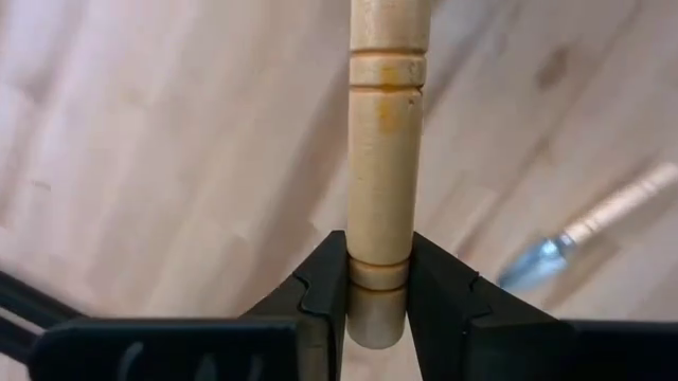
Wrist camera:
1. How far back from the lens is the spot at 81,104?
31.4 centimetres.
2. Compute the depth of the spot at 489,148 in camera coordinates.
30.0 centimetres.
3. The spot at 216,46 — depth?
29.5 centimetres.
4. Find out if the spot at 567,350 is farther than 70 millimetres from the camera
No.
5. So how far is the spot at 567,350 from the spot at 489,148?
28.9 centimetres.
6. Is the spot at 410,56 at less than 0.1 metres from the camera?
Yes.
